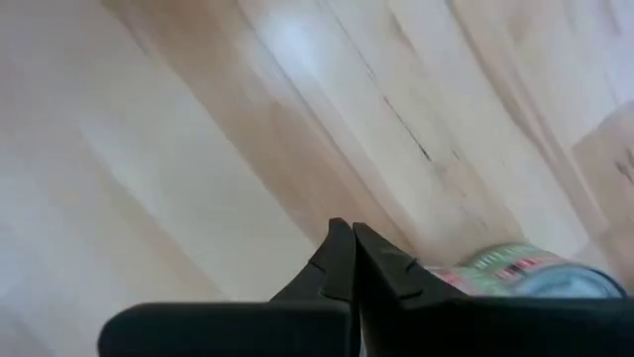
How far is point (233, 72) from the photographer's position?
0.128 metres

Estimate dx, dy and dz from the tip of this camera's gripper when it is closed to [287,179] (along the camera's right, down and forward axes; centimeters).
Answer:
(-2.5, -1.8, 2.8)

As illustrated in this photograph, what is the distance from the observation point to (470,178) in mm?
152

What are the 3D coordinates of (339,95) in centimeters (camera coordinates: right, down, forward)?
(0.8, -3.6, 13.6)

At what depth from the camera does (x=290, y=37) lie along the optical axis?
130 millimetres

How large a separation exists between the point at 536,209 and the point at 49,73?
0.221m

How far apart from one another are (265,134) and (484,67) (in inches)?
4.11

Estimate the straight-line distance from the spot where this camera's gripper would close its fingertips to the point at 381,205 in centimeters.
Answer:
4.1

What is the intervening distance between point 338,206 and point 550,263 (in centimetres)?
9.6

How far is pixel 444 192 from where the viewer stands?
0.495 feet

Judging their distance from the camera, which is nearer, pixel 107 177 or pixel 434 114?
pixel 107 177

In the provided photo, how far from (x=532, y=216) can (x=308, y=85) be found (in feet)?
0.424

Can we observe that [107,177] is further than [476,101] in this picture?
No

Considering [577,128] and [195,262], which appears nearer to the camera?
[195,262]

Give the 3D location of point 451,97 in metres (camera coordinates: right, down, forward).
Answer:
(0.059, -0.037, 0.145)

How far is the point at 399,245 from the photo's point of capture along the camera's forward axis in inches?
5.90

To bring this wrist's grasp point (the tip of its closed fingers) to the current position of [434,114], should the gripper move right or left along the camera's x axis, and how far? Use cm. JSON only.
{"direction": "right", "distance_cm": 4.1}

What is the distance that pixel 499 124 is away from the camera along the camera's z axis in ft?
0.497

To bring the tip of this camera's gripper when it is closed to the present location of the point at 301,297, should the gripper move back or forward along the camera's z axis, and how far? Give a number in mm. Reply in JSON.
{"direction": "back", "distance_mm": 50}

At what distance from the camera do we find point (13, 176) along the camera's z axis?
0.388ft

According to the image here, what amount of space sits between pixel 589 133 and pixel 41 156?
0.246 meters

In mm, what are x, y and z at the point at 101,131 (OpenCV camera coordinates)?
(-84, -19, 122)

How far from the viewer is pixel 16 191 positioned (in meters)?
0.119

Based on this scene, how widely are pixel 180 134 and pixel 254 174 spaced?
0.033m

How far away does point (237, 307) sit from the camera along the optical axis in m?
0.035
